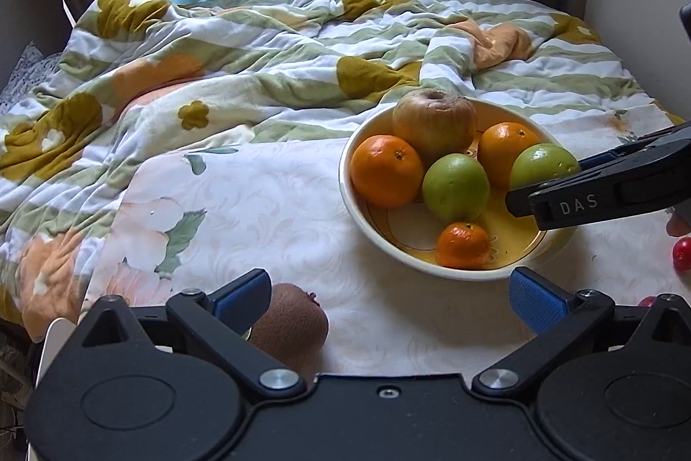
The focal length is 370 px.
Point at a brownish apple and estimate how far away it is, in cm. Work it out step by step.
Pixel: (434, 125)
Endpoints: (406, 94), (465, 150)
Size in pixels = sqrt((465 - 406)**2 + (150 - 94)**2) = 81 px
Real size ~ 6.7 cm
Distance = focal length * real size / size in pixels = 370 * 6.7 / 81 = 30.6 cm
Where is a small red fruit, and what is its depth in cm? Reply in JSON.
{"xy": [685, 253], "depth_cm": 24.6}
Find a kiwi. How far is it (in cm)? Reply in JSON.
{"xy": [289, 330], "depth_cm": 19.7}
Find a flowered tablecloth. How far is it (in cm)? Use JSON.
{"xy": [249, 208], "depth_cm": 30.1}
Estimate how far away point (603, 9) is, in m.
1.05
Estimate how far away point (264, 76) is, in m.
0.69
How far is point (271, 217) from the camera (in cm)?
29.5
